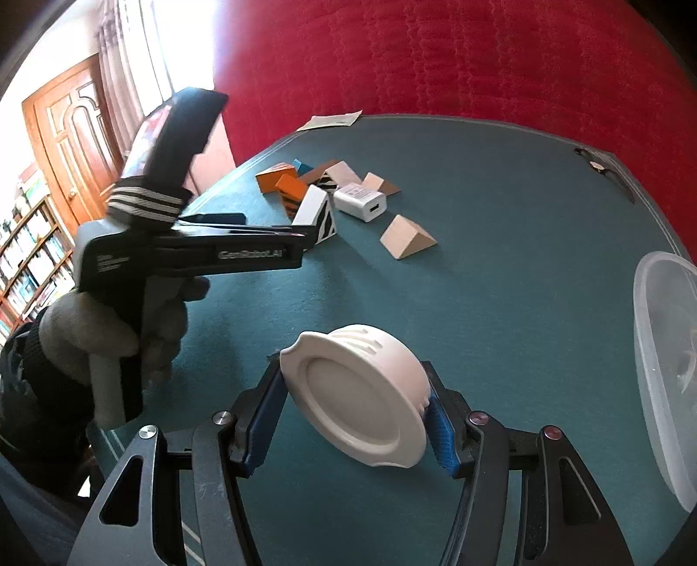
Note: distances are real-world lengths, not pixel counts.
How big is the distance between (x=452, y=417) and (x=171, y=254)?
5.21 inches

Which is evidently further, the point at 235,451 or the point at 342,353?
the point at 342,353

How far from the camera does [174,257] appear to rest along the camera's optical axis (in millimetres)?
105

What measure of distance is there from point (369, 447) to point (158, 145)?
16.7cm

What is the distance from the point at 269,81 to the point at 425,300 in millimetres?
827

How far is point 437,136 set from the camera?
381 mm

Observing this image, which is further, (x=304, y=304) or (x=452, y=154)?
(x=452, y=154)

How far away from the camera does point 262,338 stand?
0.17m

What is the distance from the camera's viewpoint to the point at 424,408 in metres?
0.09

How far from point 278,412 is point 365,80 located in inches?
28.00

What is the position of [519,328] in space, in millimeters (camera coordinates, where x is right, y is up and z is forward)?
(106, -21, 143)

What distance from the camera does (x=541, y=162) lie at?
28.6 cm

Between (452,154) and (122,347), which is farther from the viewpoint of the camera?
(452,154)

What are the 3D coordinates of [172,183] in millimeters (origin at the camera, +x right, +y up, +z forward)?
(-85, 54, 101)

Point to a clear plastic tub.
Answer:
[662, 370]

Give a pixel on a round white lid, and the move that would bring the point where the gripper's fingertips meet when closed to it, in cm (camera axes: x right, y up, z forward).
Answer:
(362, 392), offset (0.4, 0.1, -3.7)

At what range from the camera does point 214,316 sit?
0.20 metres

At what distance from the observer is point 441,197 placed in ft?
0.82

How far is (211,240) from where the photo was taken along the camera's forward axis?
0.12 m
